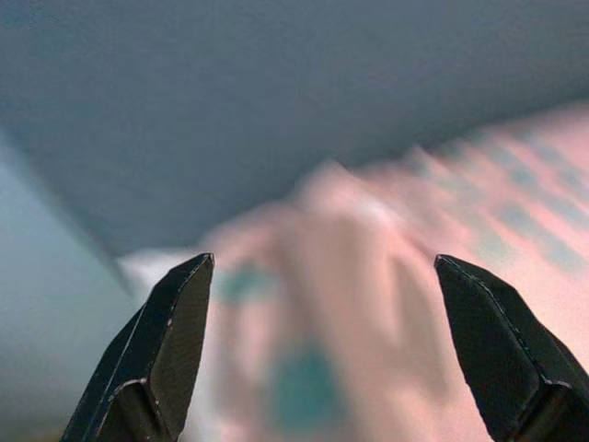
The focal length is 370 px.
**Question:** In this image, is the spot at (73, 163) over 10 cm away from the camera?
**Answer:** Yes

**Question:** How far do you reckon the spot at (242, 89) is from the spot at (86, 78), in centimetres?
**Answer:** 7.8

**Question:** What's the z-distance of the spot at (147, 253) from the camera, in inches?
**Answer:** 10.3

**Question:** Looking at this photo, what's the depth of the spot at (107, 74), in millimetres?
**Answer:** 180

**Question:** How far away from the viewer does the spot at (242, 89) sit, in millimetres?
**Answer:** 208

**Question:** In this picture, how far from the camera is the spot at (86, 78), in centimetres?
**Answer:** 17.8

